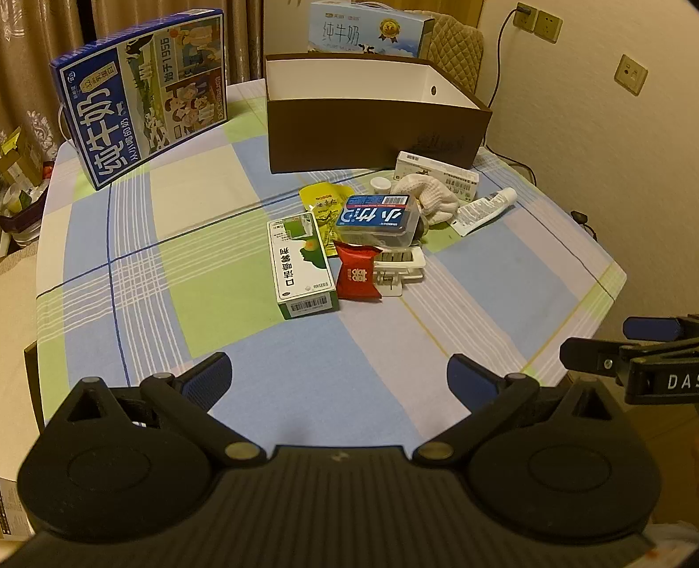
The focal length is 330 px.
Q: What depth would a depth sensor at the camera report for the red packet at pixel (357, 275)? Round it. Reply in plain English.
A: The distance from the camera to the red packet at pixel (357, 275) is 31 centimetres.
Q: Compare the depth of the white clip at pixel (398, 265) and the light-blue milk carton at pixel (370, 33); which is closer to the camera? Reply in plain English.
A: Looking at the white clip at pixel (398, 265) and the light-blue milk carton at pixel (370, 33), the camera sits closer to the white clip.
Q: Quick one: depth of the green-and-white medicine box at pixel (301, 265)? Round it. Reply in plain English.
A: The z-distance from the camera to the green-and-white medicine box at pixel (301, 265) is 32 centimetres.
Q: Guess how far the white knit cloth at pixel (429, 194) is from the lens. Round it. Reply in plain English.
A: The white knit cloth at pixel (429, 194) is at a depth of 39 centimetres.
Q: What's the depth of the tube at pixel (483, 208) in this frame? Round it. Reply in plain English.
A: Looking through the camera, the tube at pixel (483, 208) is about 44 centimetres away.
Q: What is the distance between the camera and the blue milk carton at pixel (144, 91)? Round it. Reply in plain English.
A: Looking through the camera, the blue milk carton at pixel (144, 91) is about 36 centimetres away.
